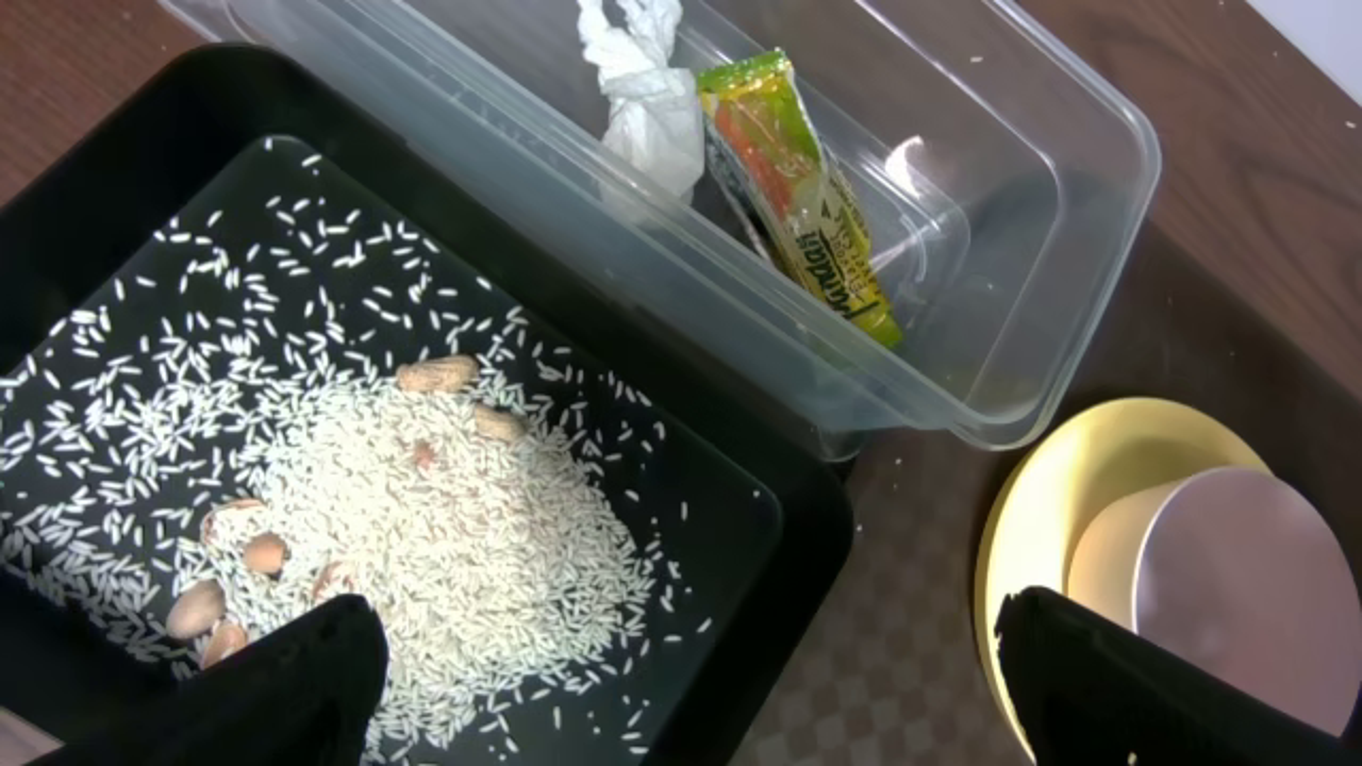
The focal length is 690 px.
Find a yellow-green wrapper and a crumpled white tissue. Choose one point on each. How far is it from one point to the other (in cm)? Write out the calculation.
Yellow-green wrapper: at (799, 192), depth ≈ 27.8 cm
Crumpled white tissue: at (637, 96), depth ≈ 25.4 cm
Difference across the image ≈ 7.0 cm
Depth difference = 27.8 - 25.4 = 2.4 cm
Total distance = sqrt(difference across the image^2 + depth difference^2) = sqrt(7.0^2 + 2.4^2) = 7.4 cm
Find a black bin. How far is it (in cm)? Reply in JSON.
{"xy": [128, 192], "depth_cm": 22.0}
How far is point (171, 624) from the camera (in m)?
0.22
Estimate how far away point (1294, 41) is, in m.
0.42
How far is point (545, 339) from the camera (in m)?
0.26
